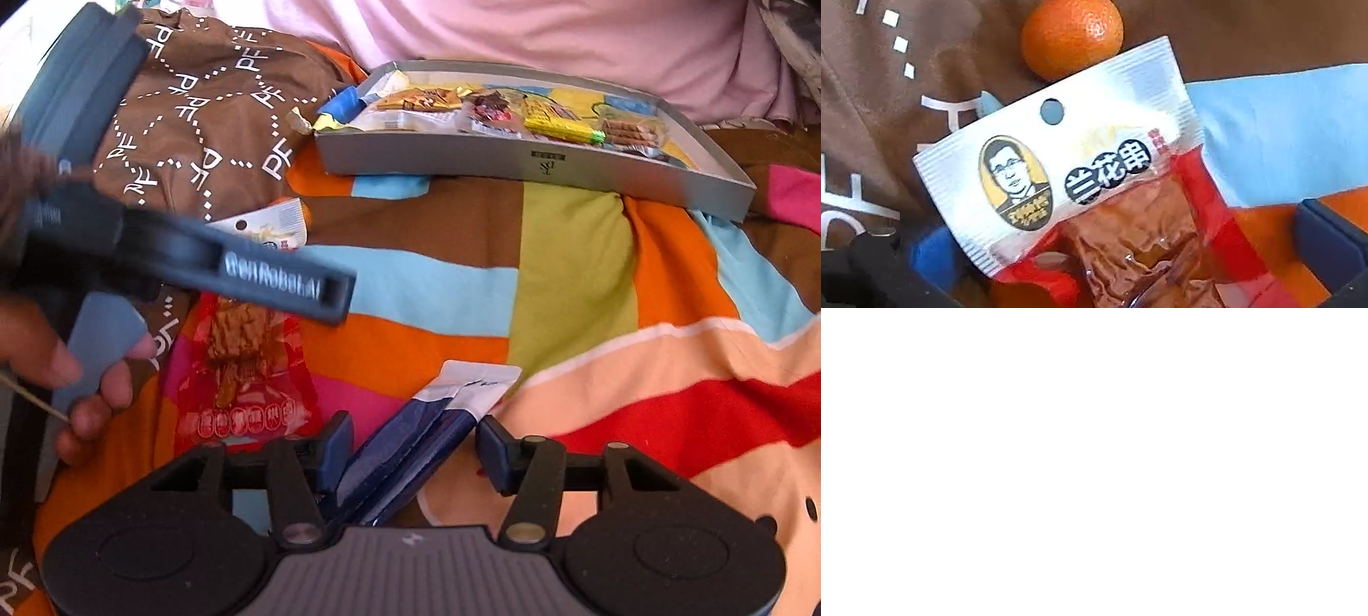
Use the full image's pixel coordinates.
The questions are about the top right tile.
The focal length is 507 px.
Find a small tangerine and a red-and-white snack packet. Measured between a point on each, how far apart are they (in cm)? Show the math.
Small tangerine: at (1072, 31), depth ~ 16.3 cm
Red-and-white snack packet: at (1066, 181), depth ~ 13.1 cm
Gap in the image plane ~ 4.3 cm
Depth gap = 16.3 - 13.1 = 3.2 cm
Distance = sqrt(gap in the image plane**2 + depth gap**2) = sqrt(4.3**2 + 3.2**2) = 5.4 cm
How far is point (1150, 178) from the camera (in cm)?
13.7
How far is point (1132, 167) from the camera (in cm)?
13.7
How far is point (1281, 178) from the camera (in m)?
0.149
